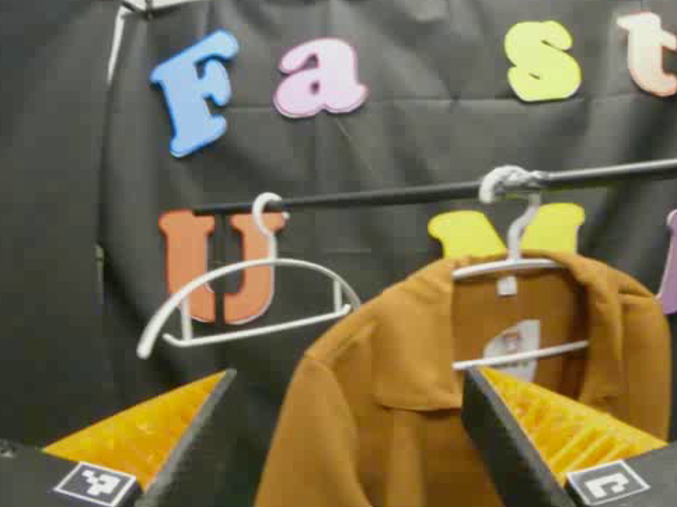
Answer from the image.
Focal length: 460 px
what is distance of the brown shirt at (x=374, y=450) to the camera around 35.5 cm
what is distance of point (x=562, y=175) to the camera around 32.8 cm
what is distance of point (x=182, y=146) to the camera around 107.2 cm
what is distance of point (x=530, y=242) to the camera around 87.3 cm
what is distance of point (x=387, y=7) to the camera around 96.7 cm
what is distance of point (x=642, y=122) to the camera around 77.4 cm
